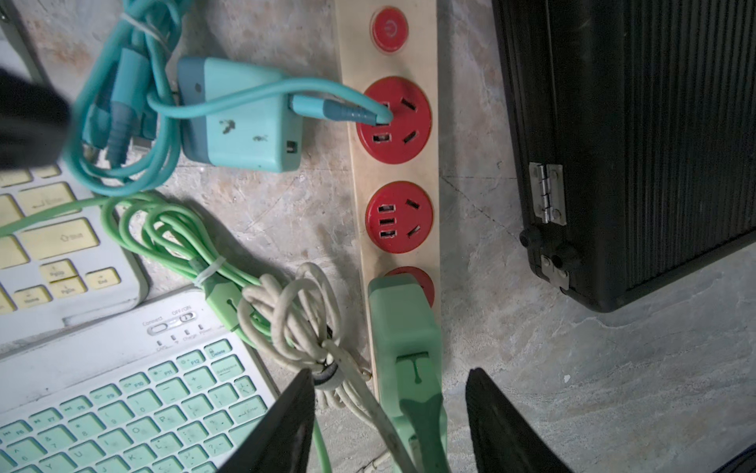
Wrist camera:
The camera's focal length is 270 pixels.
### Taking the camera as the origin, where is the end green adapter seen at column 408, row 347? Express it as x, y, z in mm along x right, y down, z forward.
(9, 40, 100)

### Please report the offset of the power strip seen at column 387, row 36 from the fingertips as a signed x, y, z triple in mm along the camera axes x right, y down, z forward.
(0, -132, 23)

